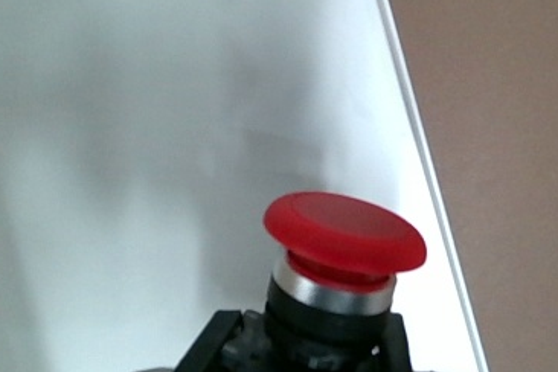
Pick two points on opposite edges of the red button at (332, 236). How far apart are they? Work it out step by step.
Actual size ~ 3.7 cm
Edges: (270, 234), (422, 240)
Size in the image = sqrt((422 - 270)**2 + (240 - 234)**2) = 152 px
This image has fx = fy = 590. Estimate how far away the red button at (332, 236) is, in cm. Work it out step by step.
Distance from the camera = focal length * actual size / size in the image = 590 * 3.7 / 152 = 14.4 cm
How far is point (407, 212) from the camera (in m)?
0.229
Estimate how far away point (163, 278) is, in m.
0.224
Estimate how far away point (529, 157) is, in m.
0.368
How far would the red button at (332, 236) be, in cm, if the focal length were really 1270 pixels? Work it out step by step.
Distance from the camera = focal length * actual size / size in the image = 1270 * 3.7 / 152 = 30.9 cm
